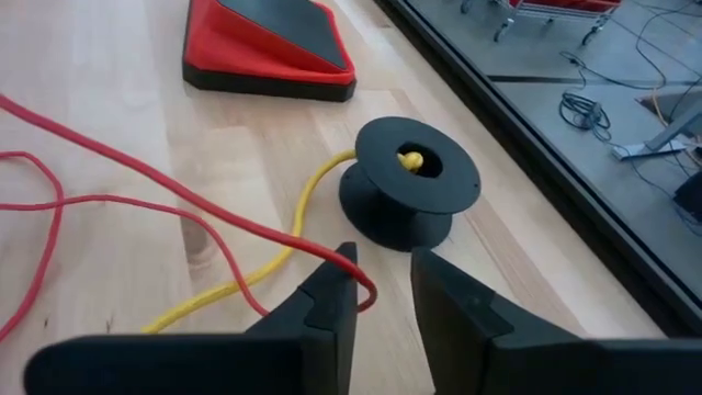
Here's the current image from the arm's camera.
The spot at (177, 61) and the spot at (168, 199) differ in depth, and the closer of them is the spot at (168, 199).
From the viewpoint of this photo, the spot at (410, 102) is 27.8cm away.
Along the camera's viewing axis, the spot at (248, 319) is 14.1cm out.
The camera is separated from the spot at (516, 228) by 21.8cm.
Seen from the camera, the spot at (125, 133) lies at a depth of 18.4cm.
